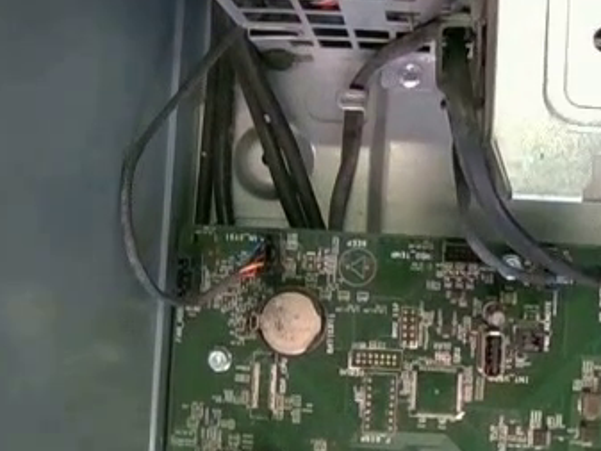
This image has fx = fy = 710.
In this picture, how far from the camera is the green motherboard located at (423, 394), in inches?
About 9.1 inches
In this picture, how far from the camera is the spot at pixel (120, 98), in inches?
About 7.8 inches
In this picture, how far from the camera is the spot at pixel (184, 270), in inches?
About 9.3 inches
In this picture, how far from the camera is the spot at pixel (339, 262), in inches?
About 9.3 inches
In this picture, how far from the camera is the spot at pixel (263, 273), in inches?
About 9.4 inches
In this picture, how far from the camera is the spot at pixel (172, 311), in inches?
About 9.6 inches
